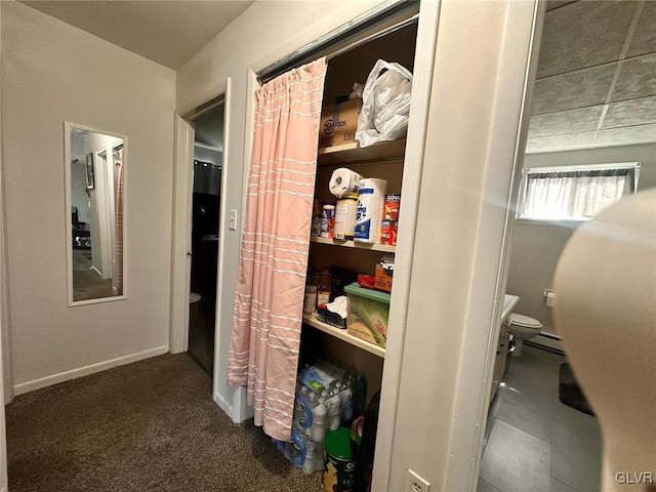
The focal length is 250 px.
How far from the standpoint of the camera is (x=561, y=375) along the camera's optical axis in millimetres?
532

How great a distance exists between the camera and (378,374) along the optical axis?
1325 mm

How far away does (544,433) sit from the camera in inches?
26.8

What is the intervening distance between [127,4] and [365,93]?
1.53m

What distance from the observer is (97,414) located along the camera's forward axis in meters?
1.52

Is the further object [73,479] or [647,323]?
[73,479]

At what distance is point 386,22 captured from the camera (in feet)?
2.86

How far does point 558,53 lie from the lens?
0.59 m

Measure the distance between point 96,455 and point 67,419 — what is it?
1.34 ft

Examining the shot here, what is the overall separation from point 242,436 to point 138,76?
8.40 feet

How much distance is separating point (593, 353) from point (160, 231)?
2.54 m

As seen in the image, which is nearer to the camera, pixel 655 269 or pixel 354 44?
pixel 655 269

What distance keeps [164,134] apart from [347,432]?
2439 millimetres

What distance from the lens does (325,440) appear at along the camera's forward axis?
1.21 meters

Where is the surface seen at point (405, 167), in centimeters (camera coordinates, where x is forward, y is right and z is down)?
(78, 24, -24)

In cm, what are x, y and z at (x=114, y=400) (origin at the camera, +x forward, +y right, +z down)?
(164, -138, 100)

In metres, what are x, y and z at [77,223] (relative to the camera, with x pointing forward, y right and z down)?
(1.78, -1.75, -0.15)

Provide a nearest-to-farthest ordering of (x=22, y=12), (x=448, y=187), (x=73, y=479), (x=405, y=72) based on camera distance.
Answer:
(x=448, y=187), (x=405, y=72), (x=73, y=479), (x=22, y=12)

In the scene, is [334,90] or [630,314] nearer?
[630,314]

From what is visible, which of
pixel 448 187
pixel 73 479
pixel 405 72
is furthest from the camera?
pixel 73 479

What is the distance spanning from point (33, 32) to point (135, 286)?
1.70m

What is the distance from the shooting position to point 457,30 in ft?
2.25

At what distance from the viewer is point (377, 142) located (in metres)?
0.93
